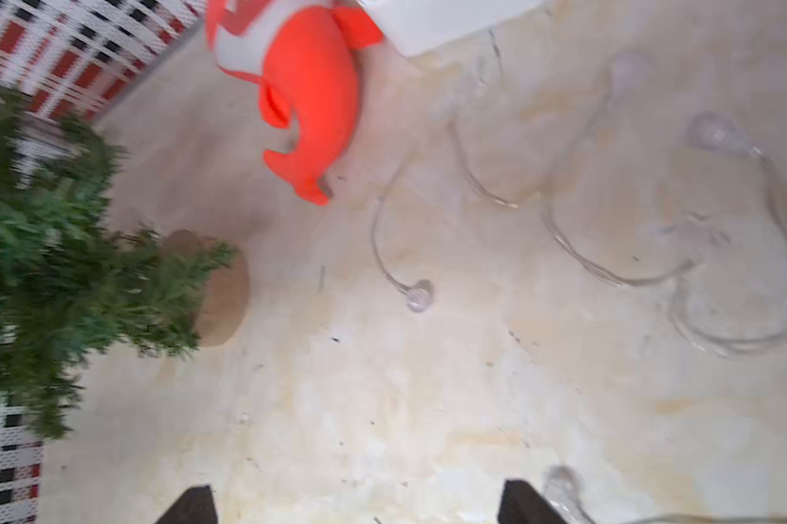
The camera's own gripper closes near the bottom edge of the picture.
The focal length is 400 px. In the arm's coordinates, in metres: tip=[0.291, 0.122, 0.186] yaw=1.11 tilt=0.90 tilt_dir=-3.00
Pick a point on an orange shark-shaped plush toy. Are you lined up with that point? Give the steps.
Orange shark-shaped plush toy: at (282, 40)
Going straight down, the gripper lands at: (531, 446)
Error right in the image ≈ -0.138 m
Error up in the image ≈ 0.279 m
Image right, in the arm's axes = (cos(yaw), sin(yaw)) = (cos(1.11), sin(1.11)) = (0.445, 0.896)
Image up, in the arm's axes = (-sin(yaw), cos(yaw)) = (-0.896, 0.445)
Move = error right × image right + error up × image up = -0.138 × (0.445, 0.896) + 0.279 × (-0.896, 0.445) = (-0.311, 0.001) m
Target = tip + move = (0.291, 0.122) + (-0.311, 0.001) = (-0.020, 0.123) m
Distance to move = √((-0.311)² + 0.001²) = 0.311 m
Lined up (within 0.02 m)? 0.311 ≥ 0.02, so no
